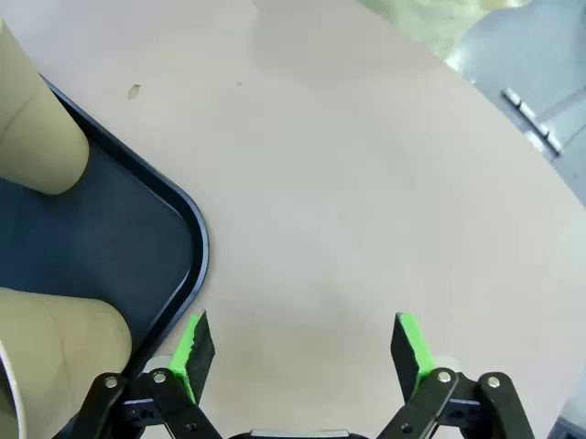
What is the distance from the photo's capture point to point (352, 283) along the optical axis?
0.255m

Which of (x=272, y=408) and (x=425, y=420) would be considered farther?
(x=272, y=408)

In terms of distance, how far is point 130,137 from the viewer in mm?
250

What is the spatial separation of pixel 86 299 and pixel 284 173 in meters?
0.181

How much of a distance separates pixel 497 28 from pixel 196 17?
6.987 feet

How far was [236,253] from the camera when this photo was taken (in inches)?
9.75

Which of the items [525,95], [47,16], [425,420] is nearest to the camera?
[425,420]

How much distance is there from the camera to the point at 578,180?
141.2 cm

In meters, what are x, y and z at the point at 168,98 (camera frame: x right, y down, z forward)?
(-0.110, -0.116, 0.260)

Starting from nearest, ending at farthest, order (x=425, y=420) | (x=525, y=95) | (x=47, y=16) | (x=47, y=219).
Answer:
1. (x=425, y=420)
2. (x=47, y=219)
3. (x=47, y=16)
4. (x=525, y=95)

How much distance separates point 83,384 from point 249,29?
31.9 centimetres

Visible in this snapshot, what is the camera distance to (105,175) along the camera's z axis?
241mm

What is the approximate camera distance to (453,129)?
0.292 metres

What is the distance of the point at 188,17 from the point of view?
0.904 ft

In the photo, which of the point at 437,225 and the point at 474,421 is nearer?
the point at 474,421

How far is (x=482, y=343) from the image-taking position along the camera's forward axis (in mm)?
261

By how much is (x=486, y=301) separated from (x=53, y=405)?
0.328 metres

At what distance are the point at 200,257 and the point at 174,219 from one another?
0.038m

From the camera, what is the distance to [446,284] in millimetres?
266

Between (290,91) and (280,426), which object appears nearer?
(280,426)

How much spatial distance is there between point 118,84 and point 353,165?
0.748 feet

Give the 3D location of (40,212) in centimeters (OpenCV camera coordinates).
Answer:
(-22.1, -1.6, 22.8)

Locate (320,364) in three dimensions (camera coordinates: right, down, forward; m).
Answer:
(0.021, 0.104, 0.243)
